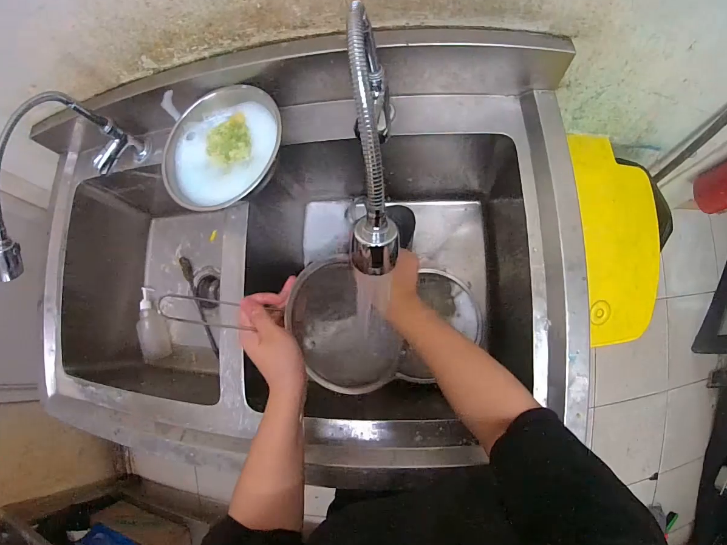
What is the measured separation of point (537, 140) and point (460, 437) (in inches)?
17.04

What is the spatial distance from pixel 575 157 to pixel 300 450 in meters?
0.716

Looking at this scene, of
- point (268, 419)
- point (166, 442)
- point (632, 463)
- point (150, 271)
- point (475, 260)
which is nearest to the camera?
point (268, 419)

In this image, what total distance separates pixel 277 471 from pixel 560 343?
1.243 feet

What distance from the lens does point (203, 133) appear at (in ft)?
1.661

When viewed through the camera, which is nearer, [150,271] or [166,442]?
[166,442]

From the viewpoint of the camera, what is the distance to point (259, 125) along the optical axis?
0.482m

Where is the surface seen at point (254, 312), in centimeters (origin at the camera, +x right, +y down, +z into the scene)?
(-11.6, 4.4, 38.8)

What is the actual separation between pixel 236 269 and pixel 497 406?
1.278ft

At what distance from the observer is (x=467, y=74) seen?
1.516ft

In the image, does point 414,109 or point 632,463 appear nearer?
point 414,109

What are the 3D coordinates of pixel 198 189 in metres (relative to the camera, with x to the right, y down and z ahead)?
(-0.231, -0.112, 0.475)

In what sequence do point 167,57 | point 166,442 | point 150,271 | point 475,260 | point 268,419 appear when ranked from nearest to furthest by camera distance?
point 268,419 < point 167,57 < point 166,442 < point 475,260 < point 150,271

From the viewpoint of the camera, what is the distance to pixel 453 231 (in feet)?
2.589

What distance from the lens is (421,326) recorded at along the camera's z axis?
43.5cm

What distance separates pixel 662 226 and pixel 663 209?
3.8 centimetres

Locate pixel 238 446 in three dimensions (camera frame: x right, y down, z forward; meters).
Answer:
(-0.175, 0.246, 0.464)

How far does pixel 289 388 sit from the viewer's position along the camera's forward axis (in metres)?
0.375

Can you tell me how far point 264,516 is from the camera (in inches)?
12.83

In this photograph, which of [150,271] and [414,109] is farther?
[150,271]

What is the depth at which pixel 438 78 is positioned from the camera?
473 mm

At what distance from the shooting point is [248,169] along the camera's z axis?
0.486m

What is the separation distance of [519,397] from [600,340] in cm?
44.6
